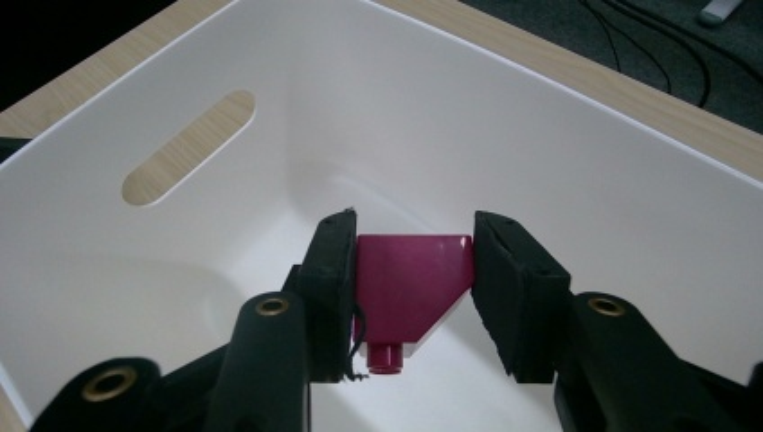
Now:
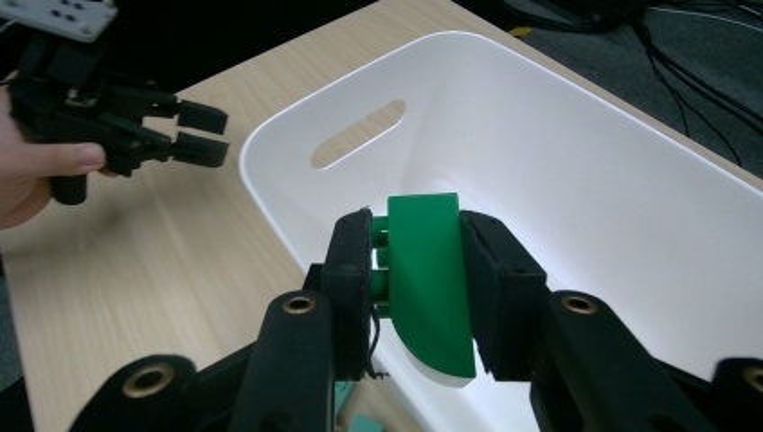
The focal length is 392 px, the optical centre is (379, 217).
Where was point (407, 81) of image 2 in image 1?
[240, 64]
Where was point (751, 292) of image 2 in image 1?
[712, 285]
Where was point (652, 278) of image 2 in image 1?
[592, 268]
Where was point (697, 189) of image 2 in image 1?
[630, 162]
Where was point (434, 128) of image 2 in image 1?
[306, 116]
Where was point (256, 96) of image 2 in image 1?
hidden
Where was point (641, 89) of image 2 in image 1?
[566, 16]
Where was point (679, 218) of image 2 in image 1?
[613, 199]
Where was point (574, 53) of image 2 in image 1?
out of view
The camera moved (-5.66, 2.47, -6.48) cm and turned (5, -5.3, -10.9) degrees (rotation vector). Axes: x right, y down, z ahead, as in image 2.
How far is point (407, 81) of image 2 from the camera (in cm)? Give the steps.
In image 1: (240, 64)
Lens distortion: small
Corrected for the turn = (240, 64) rotated by (-5, 5.3, 10.9) degrees = (309, 87)
Disparity in x = 309 - 407 = -98 px
Pixels from centre = 309 - 379 = -70 px
Depth = (focal length · move right - pixels from centre · move ahead) / disparity = (392 · (-5.66) - (-70) · (-6.48)) / (-98) = (-2218.72 - 453.6) / (-98) = -2672.32 / (-98) = 27.3 cm
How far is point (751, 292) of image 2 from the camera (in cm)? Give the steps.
In image 1: (712, 285)
Lens distortion: small
Corrected for the turn = (712, 285) rotated by (-5, 5.3, 10.9) degrees = (765, 402)
Disparity in y = 402 - 292 = 110 px
Pixels from centre = 402 - 217 = 185 px
Depth = (focal length · move down - pixels from centre · move ahead) / disparity = (392 · 2.47 - 185 · (-6.48)) / 110 = (968.24 - (-1198.8)) / 110 = 2167.04 / 110 = 19.7 cm
